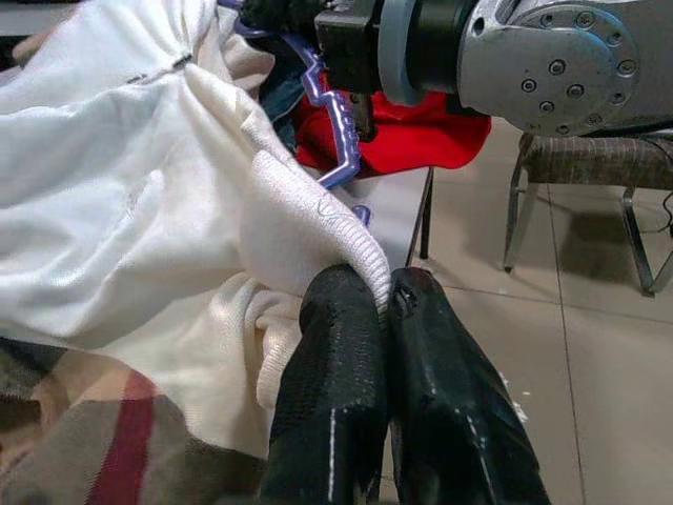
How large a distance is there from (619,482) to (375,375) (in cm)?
100.0

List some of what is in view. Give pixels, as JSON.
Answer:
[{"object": "plaid cloth", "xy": [85, 442]}, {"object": "purple plastic hanger", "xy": [340, 128]}]

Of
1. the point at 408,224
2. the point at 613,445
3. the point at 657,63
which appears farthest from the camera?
the point at 613,445

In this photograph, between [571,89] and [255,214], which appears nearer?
[255,214]

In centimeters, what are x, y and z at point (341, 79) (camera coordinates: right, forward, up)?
(0.1, 20.7, 8.5)

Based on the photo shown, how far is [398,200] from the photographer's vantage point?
0.316m

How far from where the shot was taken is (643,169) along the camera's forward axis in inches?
35.04

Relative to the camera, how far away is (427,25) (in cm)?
17.5

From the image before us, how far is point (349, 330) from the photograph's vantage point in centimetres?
6.6

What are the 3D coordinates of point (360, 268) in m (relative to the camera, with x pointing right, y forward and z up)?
(0.004, 0.081, -0.003)

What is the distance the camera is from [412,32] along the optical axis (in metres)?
0.179

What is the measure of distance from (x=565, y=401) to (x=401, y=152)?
79.5 cm

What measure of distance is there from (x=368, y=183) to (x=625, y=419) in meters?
0.874

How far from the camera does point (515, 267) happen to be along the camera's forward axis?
3.903ft

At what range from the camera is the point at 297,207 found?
9.4 centimetres

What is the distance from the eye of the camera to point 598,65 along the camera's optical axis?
0.149m

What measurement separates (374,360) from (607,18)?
148mm

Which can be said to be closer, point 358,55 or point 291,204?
point 291,204
